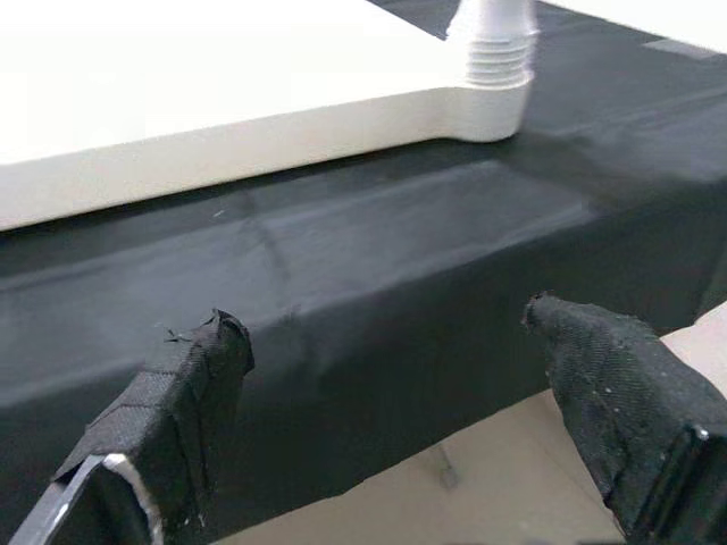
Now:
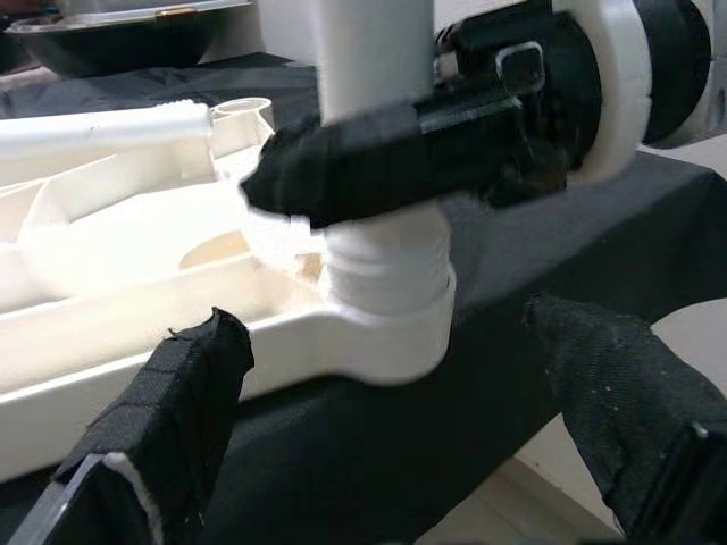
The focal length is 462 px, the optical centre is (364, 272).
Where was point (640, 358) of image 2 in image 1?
on the gripper
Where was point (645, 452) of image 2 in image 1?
on the gripper
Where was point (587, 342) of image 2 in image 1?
on the gripper
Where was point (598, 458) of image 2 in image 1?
on the gripper
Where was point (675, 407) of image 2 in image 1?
on the gripper
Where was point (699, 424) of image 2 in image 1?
on the gripper
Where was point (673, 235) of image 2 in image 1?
out of view
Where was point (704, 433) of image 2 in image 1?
on the gripper
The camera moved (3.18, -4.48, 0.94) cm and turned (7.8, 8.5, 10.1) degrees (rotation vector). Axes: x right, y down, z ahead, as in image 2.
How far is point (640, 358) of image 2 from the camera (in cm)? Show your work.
Match in image 1: it moves with the camera, so can't triangulate
Estimated depth ≈ 7.2 cm
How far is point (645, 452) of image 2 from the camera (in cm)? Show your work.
Match in image 1: it moves with the camera, so can't triangulate
Estimated depth ≈ 6.7 cm
